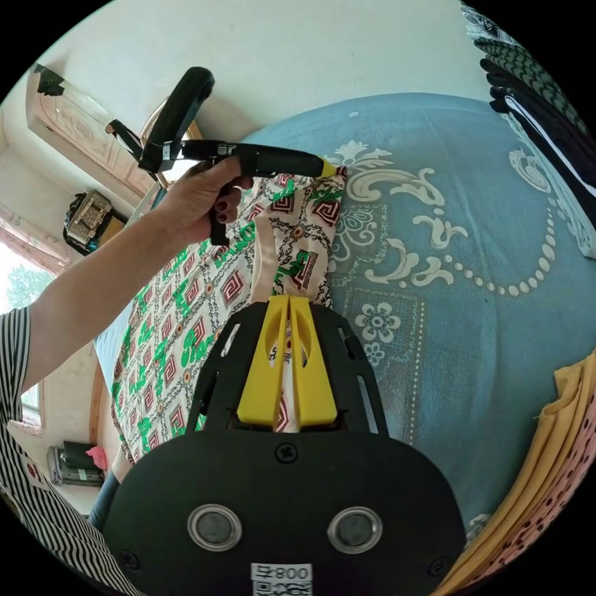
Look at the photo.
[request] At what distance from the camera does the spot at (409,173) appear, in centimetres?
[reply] 18.5
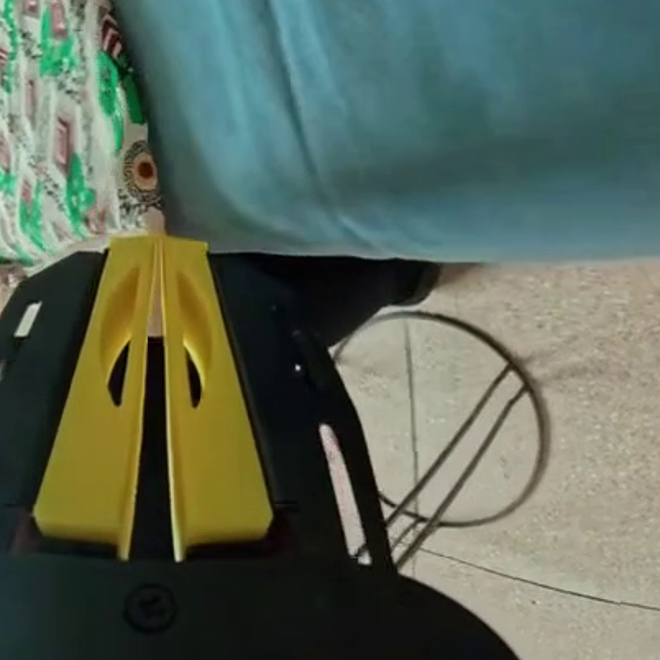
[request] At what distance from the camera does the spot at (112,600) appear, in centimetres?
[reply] 4.6
